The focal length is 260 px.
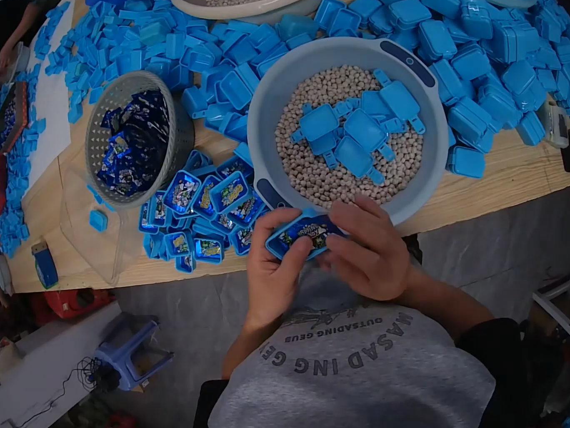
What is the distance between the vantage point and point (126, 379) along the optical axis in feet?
3.765

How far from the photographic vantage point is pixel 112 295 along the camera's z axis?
174.3 centimetres

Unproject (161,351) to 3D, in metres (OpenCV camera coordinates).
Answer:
(-0.980, 1.106, 1.670)

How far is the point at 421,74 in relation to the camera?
10.22 inches

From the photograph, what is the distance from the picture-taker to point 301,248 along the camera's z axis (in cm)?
23.0

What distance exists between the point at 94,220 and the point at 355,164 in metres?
0.612

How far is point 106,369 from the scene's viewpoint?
1103 mm

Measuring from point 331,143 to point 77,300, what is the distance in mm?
1981

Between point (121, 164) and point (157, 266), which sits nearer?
point (121, 164)

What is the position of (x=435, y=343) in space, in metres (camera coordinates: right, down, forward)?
(0.132, 0.111, 0.175)

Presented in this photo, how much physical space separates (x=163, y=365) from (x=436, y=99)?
217.5 centimetres

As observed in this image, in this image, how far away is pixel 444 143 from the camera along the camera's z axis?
0.268 metres

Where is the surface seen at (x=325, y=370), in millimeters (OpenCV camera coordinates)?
(37, 139, 196)

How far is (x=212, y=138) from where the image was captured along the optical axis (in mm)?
430

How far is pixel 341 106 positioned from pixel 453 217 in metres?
0.251

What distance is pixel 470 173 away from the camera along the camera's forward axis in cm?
30.5

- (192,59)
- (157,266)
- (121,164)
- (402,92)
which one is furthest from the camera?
(157,266)

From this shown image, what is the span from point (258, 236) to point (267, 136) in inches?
6.68

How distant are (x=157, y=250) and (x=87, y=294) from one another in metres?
1.599

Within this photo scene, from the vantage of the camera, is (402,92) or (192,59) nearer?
(402,92)

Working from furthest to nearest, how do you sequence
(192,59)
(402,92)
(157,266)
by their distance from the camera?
(157,266) > (192,59) > (402,92)

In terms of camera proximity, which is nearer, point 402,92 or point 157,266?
point 402,92

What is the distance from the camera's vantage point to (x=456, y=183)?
1.151ft
